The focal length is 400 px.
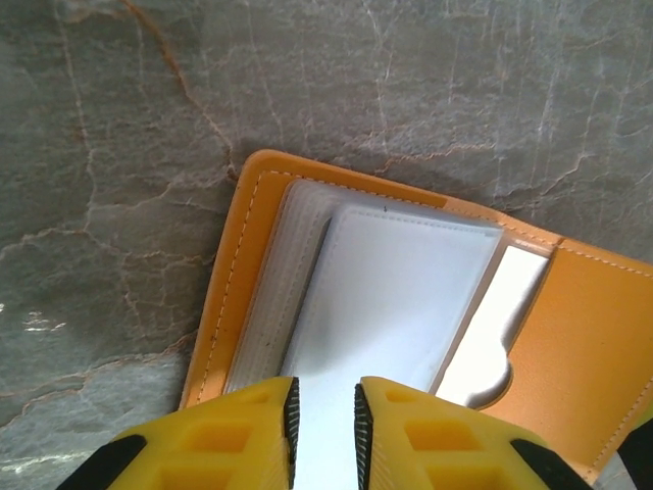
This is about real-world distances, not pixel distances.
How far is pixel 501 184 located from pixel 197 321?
9.7cm

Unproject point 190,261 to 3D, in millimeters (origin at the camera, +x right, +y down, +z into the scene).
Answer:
(-30, 4, 92)

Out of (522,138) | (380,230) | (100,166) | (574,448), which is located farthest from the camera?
(574,448)

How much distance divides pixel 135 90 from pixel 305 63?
0.03 metres

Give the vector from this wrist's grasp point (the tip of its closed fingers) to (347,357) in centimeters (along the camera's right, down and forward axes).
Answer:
(0.6, -0.4, 1.5)

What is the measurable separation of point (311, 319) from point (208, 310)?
0.082 ft

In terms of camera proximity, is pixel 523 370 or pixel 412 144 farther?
pixel 523 370

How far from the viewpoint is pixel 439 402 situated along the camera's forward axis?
76mm

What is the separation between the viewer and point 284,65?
0.272 ft

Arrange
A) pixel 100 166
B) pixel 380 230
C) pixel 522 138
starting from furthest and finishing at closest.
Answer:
pixel 522 138
pixel 380 230
pixel 100 166

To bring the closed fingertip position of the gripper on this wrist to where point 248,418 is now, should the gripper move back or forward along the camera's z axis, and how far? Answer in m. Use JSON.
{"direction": "back", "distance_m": 0.023}

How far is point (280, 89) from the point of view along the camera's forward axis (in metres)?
0.09

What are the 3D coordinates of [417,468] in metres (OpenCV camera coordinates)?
(0.014, 0.031, 0.056)

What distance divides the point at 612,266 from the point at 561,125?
0.152ft

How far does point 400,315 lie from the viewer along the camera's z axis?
0.11 m

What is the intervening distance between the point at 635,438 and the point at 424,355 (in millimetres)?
90

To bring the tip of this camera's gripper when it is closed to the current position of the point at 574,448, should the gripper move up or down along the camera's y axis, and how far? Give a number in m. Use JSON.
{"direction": "down", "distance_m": 0.036}

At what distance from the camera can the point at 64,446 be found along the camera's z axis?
0.319ft

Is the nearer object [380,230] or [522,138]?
[380,230]

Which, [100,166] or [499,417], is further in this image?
[499,417]

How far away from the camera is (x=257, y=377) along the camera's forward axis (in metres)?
0.10

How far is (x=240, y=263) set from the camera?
94 millimetres

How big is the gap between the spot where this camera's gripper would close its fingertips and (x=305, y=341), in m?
0.01

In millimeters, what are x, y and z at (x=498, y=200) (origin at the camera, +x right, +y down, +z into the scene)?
(55, -14, 125)

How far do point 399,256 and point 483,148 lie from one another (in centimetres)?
4.2

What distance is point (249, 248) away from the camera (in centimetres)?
9.4

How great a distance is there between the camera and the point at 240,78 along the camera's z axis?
0.264 feet
